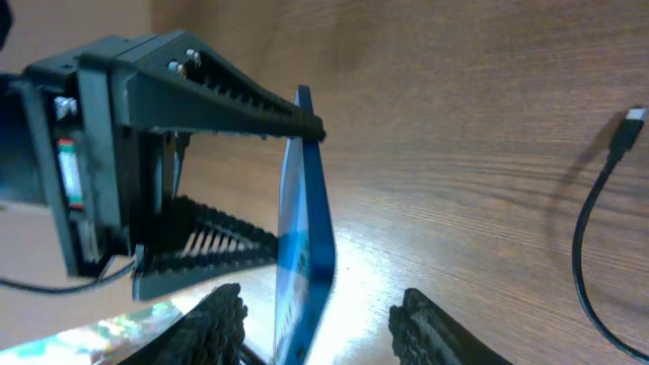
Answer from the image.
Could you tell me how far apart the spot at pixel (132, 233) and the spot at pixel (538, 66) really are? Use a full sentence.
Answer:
The distance from the spot at pixel (132, 233) to the spot at pixel (538, 66) is 10.7 in.
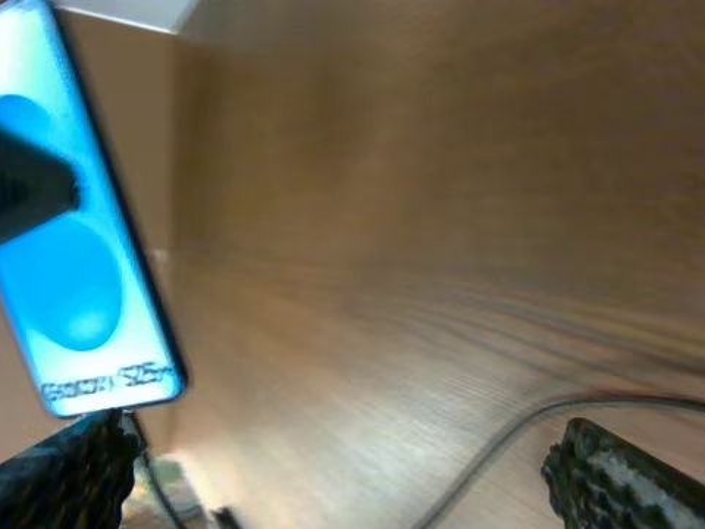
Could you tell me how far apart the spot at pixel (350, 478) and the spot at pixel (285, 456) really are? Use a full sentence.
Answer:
The distance from the spot at pixel (350, 478) to the spot at pixel (285, 456) is 4.8 in.
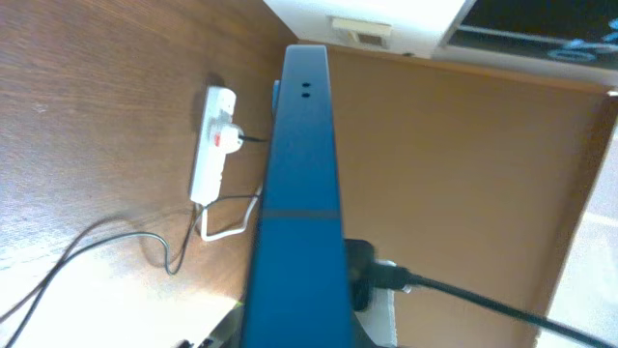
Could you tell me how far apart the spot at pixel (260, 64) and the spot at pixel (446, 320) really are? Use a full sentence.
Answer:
The distance from the spot at pixel (260, 64) to the spot at pixel (446, 320) is 32.4 in.
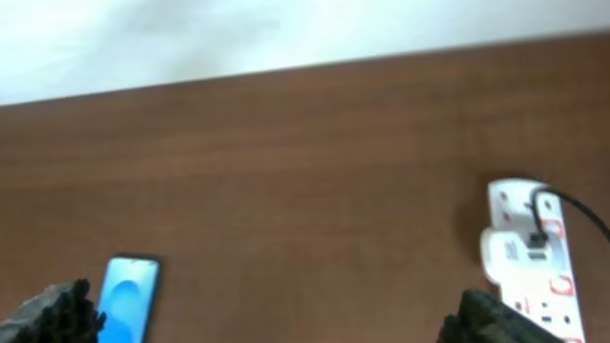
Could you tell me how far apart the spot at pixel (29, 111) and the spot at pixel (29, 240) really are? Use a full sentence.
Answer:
The distance from the spot at pixel (29, 111) to the spot at pixel (29, 240) is 9.0 in.
